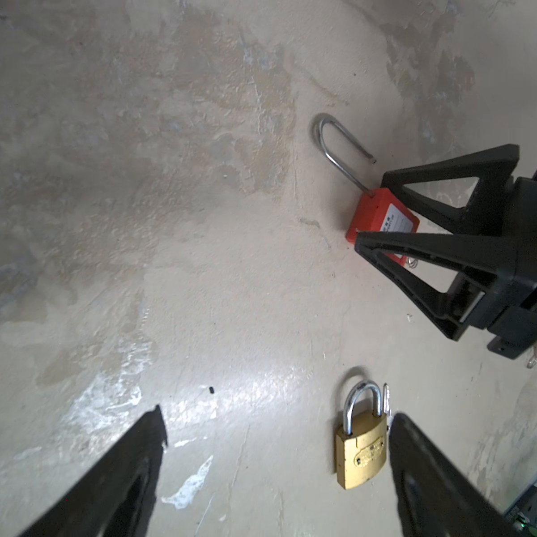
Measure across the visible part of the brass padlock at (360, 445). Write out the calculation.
Physical size ≈ 7.4 cm
Edge pixels: (360, 484), (362, 382)
Apparent size = √((362 − 360)² + (484 − 382)²) = 102 px
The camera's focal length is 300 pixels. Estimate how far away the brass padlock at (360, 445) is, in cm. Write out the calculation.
Distance from the camera = focal length × physical size / apparent size = 300 × 7.4 / 102 = 21.8 cm
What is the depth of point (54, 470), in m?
0.135
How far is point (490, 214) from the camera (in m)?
0.203
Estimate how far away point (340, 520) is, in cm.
24.7
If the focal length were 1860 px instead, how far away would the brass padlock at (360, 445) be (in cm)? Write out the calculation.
Distance from the camera = focal length × physical size / apparent size = 1860 × 7.4 / 102 = 134.9 cm
